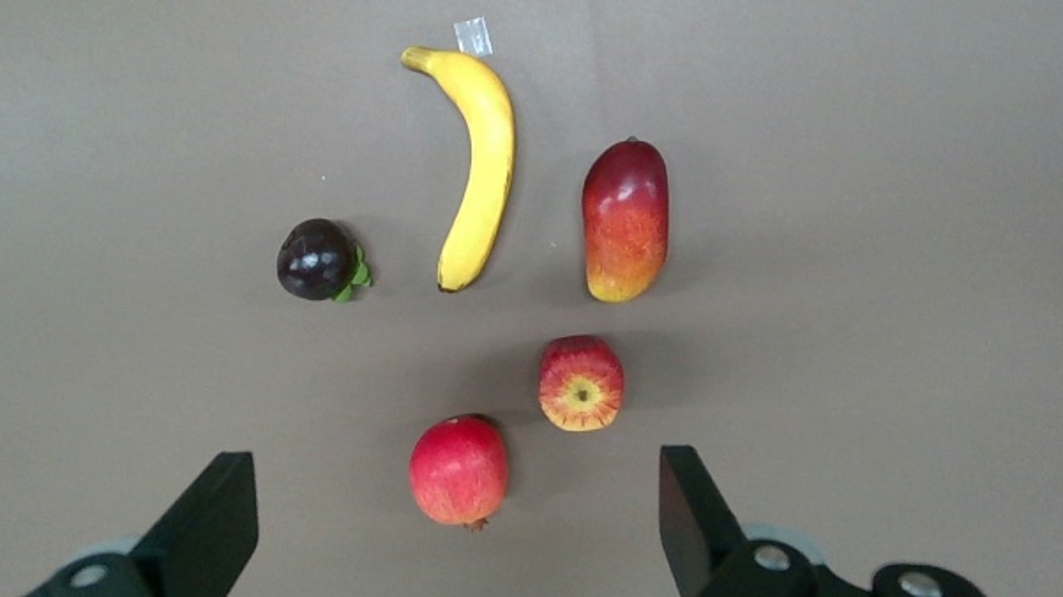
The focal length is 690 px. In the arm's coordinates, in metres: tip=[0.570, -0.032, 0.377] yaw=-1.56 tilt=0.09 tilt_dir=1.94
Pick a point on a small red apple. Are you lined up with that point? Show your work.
Small red apple: pixel (581, 382)
Spot straight below the gripper: (533, 225)
Offset right in the picture ≈ 0.036 m
Offset up in the picture ≈ -0.105 m
Picture right, in the arm's axes = (cos(yaw), sin(yaw)) = (cos(-1.56), sin(-1.56)) = (0.011, -1.000)
Picture up, in the arm's axes = (-sin(yaw), cos(yaw)) = (1.000, 0.011)
Move = offset right * picture right + offset up * picture up = 0.036 * (0.011, -1.000) + (-0.105) * (1.000, 0.011) = (-0.105, -0.037) m
New position = tip + move = (0.570, -0.032) + (-0.105, -0.037) = (0.465, -0.069) m
Distance to move = sqrt((-0.105)^2 + (-0.037)^2) = 0.111 m
Lined up (within 0.02 m)? 0.111 >= 0.02, so no
